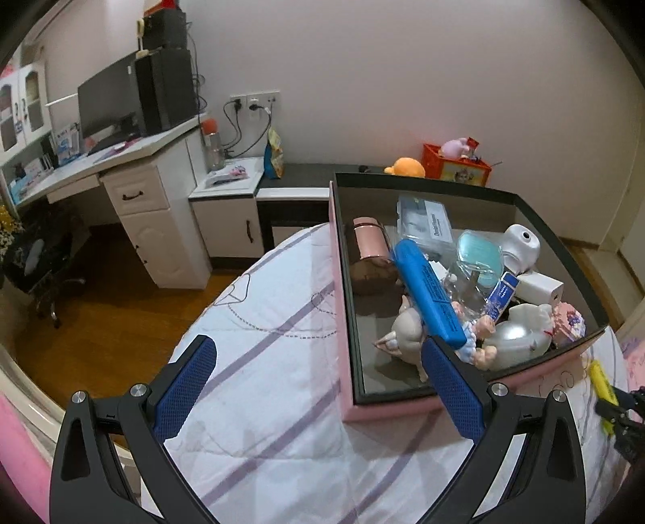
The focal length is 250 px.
Prompt: how far is the spot at x=297, y=397 from the spot at x=179, y=348 in real life
Response: 10 cm

Prompt: How far away does the spot at x=285, y=69 sit from the point where this was shot?
Response: 86 cm

Prompt: I'd like the distance from the camera to the spot at x=240, y=148.
Response: 113 cm

